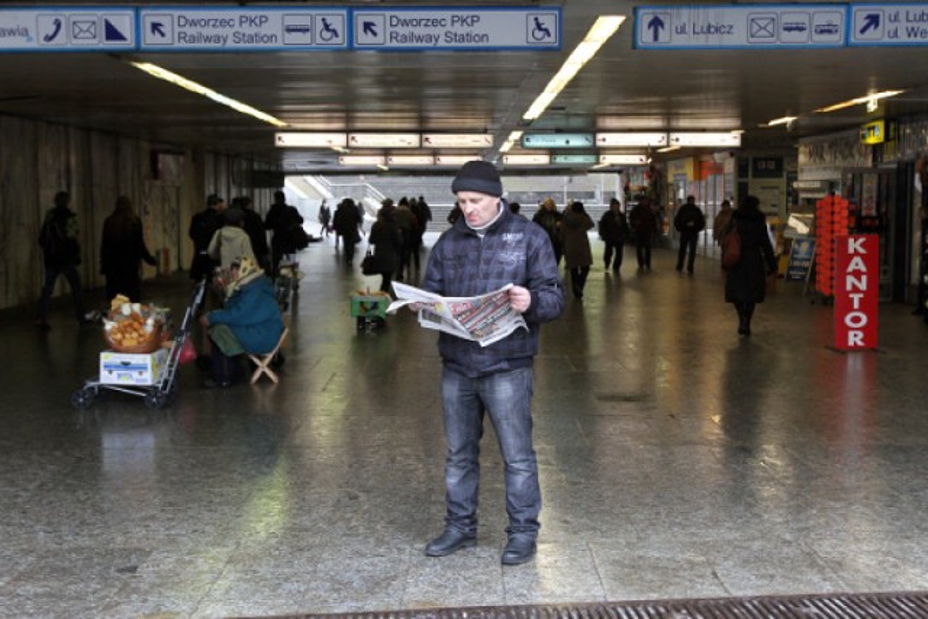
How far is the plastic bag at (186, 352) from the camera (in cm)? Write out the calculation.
Edge pixels: (189, 337), (182, 364)
Real size ≈ 23.5 cm
Size in the image = √((189 - 182)² + (364 - 337)²) = 28 px
Focal length ≈ 1160 px
Distance from the camera = focal length × real size / size in the image = 1160 × 23.5 / 28 = 973.6 cm
